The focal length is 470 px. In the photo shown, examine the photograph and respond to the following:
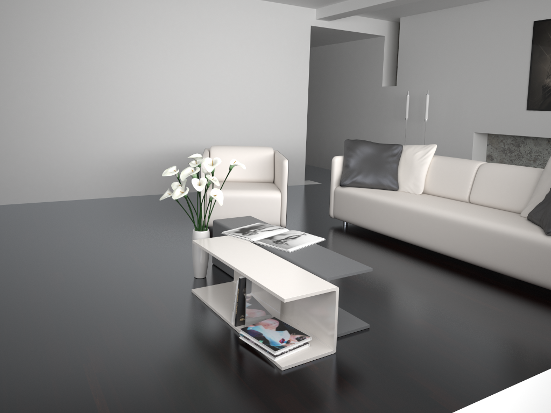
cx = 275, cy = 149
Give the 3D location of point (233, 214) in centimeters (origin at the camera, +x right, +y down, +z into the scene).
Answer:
(-36, 56, 407)

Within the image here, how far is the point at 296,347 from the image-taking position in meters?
2.14

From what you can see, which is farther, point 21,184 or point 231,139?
point 231,139

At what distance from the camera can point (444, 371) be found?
80.4 inches

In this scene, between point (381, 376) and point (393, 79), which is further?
point (393, 79)

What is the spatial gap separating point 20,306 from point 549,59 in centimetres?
543

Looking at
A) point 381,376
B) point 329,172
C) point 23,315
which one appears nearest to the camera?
point 381,376

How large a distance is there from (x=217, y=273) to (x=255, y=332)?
94 centimetres

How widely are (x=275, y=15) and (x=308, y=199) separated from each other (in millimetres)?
2517

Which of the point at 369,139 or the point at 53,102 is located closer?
the point at 53,102

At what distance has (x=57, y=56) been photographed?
199 inches

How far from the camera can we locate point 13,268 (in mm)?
3103

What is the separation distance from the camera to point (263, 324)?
232 centimetres

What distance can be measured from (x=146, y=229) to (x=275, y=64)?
3126 mm

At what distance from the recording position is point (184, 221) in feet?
14.8

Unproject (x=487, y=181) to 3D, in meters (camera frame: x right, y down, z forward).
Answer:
(1.72, 0.26, 3.85)

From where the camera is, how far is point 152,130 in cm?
566

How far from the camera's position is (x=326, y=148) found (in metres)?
8.71

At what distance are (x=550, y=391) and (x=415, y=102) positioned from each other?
6738 millimetres

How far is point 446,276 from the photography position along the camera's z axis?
3227 mm

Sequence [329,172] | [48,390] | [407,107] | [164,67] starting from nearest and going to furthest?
[48,390]
[164,67]
[407,107]
[329,172]

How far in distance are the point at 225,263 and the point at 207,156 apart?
195 cm

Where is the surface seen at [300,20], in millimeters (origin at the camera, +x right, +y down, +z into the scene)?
(346, -1794, 6559)
